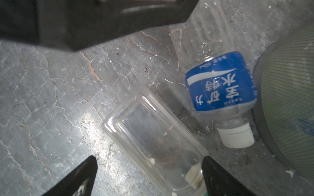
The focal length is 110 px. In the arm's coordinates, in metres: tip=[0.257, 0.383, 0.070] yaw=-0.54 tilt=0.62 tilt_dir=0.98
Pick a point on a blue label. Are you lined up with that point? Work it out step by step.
Blue label: at (220, 76)
Where the gripper would land if lowered straight down: (147, 143)
Gap right in the picture ≈ 0.069 m
Gap up in the picture ≈ 0.070 m
Picture right, in the arm's axes = (cos(yaw), sin(yaw)) = (cos(-0.54), sin(-0.54)) = (0.858, -0.514)
Picture up, in the arm's axes = (-sin(yaw), cos(yaw)) = (0.514, 0.858)
Move = gap right × picture right + gap up × picture up = 0.069 × (0.858, -0.514) + 0.070 × (0.514, 0.858) = (0.095, 0.025) m
Goal = tip + move = (0.257, 0.383) + (0.095, 0.025) = (0.352, 0.408) m
Length of the move = √(0.095² + 0.025²) = 0.098 m
Lined up (within 0.02 m)? 0.098 ≥ 0.02, so no
